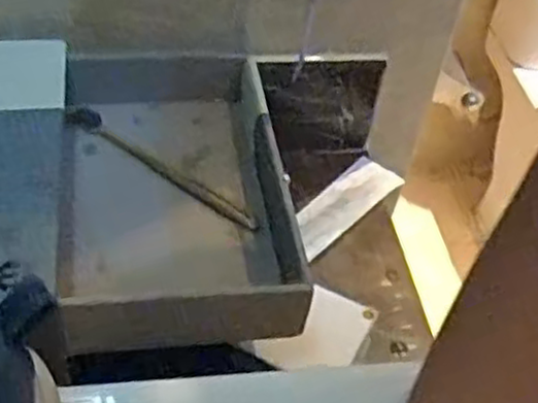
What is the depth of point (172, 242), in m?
0.512
